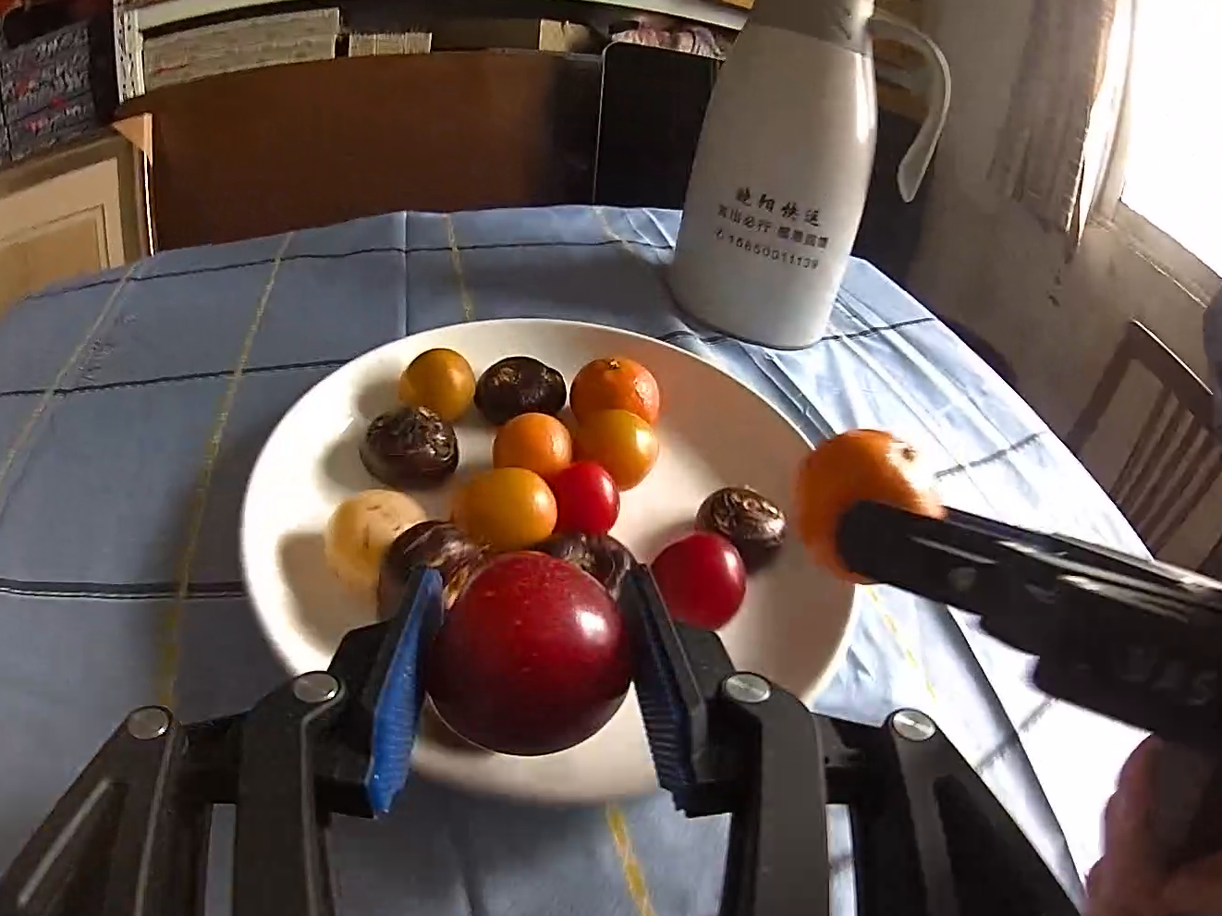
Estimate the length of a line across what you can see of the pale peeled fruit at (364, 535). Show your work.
Physical span ~ 3.9 cm
Edges: (335, 576), (396, 492)
Apparent span = sqrt((396 - 335)**2 + (576 - 492)**2) = 104 px
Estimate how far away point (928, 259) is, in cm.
123.8
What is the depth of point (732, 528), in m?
0.223
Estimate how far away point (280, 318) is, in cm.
37.8
